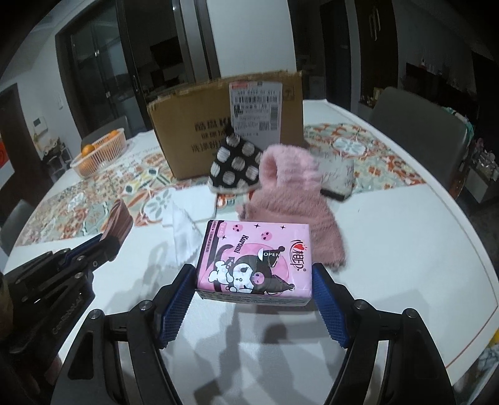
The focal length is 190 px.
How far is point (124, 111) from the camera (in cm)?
232.8
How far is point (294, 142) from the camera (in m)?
0.286
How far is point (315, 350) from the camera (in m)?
0.124
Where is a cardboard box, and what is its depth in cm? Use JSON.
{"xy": [189, 120], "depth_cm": 24.8}
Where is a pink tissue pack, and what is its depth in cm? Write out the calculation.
Pixel: (248, 262)
Edges: (198, 260), (311, 265)
Apparent size = sqrt((311 - 198)^2 + (265 - 260)^2) = 113 px
True size: about 6.6 cm
Depth = focal length * true size / apparent size = 190 * 6.6 / 113 = 11.1 cm
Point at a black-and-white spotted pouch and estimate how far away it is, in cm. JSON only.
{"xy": [234, 168], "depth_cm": 25.4}
